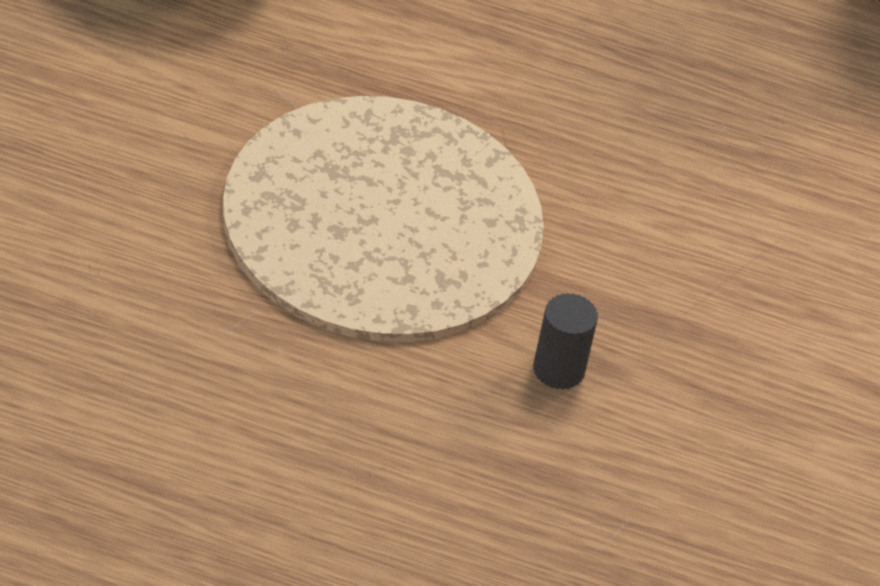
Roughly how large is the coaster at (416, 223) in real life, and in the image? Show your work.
Real span ≈ 10.4 cm
Edge pixels: (223, 194), (540, 243)
Span in pixels = √((540 - 223)² + (243 - 194)²) = 321 px
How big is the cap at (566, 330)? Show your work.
Real span ≈ 3.1 cm
Edge pixels: (554, 387), (575, 295)
Span in pixels = √((575 - 554)² + (387 - 295)²) = 94 px
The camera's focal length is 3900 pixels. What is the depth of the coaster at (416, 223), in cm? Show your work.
Depth = focal length · real span / span in pixels = 3900 · 10.4 / 321 = 126.4 cm
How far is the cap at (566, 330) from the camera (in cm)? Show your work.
Depth = focal length · real span / span in pixels = 3900 · 3.1 / 94 = 128.6 cm
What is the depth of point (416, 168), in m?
1.28
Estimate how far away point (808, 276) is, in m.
1.28
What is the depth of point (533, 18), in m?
1.34
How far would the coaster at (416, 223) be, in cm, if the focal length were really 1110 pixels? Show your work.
Depth = focal length · real span / span in pixels = 1110 · 10.4 / 321 = 36.0 cm
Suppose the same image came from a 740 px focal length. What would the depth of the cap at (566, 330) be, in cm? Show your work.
Depth = focal length · real span / span in pixels = 740 · 3.1 / 94 = 24.4 cm
